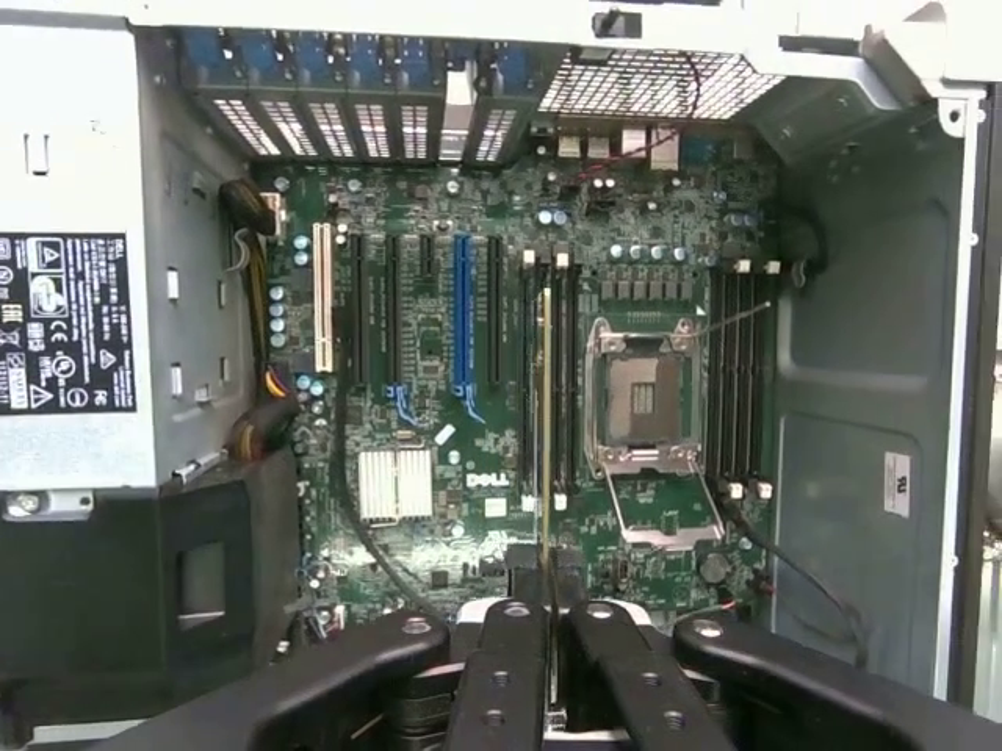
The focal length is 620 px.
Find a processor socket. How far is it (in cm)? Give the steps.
Position in the image: (642, 423)
Opposite edges: (642, 332), (642, 470)
Size in pixels = 470 − 332 = 138 px
Real size ≈ 8.7 cm
Depth = focal length × real size ÷ size in pixels = 620 × 8.7 ÷ 138 = 39.1 cm
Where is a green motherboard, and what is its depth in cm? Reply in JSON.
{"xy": [423, 269], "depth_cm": 36.5}
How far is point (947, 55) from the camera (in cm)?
24.7
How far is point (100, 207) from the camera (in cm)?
21.6
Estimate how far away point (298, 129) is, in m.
0.303
